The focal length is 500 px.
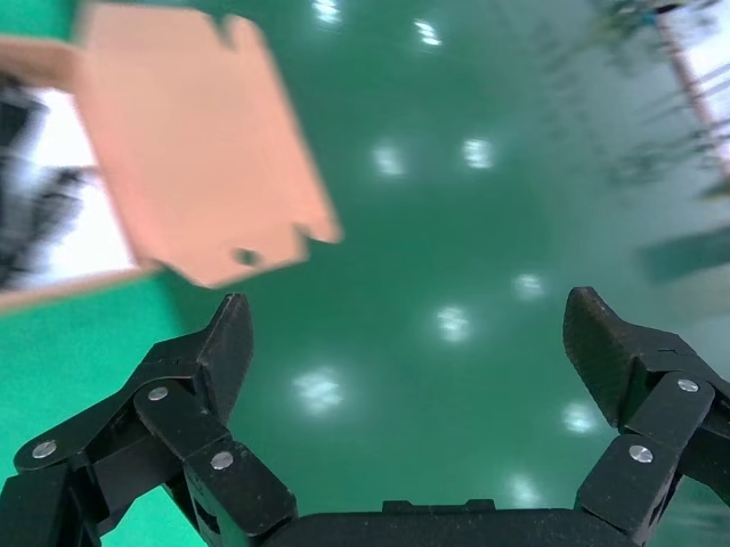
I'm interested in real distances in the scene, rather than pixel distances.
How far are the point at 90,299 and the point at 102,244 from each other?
5.5cm

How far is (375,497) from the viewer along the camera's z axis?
568mm

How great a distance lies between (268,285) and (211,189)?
0.416 feet

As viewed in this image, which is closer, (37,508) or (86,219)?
(37,508)

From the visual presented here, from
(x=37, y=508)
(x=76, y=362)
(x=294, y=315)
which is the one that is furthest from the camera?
(x=294, y=315)

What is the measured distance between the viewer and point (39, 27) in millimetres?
547

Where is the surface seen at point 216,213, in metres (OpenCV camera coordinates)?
(-0.154, -0.062, 0.521)

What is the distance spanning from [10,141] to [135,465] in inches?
19.69

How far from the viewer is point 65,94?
0.520 metres

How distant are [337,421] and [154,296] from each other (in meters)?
0.243

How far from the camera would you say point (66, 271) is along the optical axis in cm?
46.6

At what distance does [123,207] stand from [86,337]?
13.5 cm

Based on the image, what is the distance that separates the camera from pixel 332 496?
0.540 m

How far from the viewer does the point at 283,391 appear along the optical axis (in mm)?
551

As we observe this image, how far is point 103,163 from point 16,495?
1.669 feet

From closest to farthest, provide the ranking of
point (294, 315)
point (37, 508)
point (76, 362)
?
point (37, 508) < point (76, 362) < point (294, 315)

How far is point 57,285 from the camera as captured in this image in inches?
17.98

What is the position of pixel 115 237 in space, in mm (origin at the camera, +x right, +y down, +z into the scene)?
(-248, -36, 500)

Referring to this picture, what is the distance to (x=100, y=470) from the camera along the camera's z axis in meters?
0.090

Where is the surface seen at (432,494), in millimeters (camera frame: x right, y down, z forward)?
(85, 276, 615)

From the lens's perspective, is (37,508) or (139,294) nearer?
(37,508)

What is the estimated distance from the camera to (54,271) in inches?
18.09
